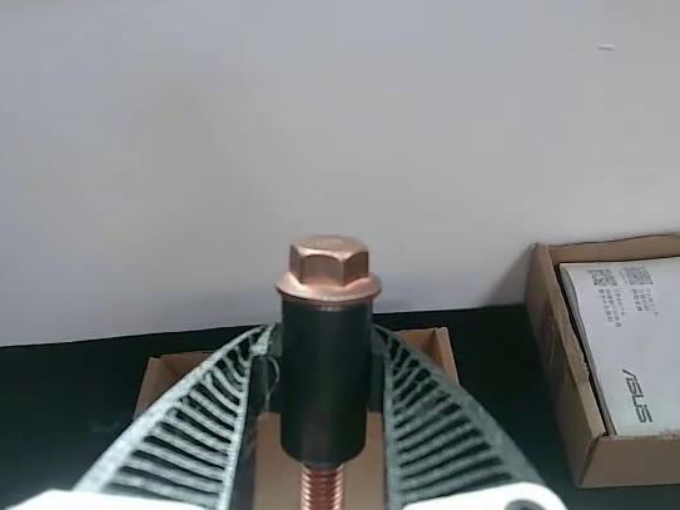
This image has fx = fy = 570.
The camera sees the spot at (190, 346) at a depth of 35.0 centimeters.
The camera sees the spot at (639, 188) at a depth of 26.3 centimeters.
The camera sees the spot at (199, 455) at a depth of 9.0 centimeters.
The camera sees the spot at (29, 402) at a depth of 34.0 centimeters.
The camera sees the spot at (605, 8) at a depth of 20.6 centimeters.
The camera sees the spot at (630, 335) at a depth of 26.1 centimeters.
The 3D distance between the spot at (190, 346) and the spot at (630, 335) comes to 24.1 centimeters.
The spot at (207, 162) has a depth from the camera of 25.4 centimeters.
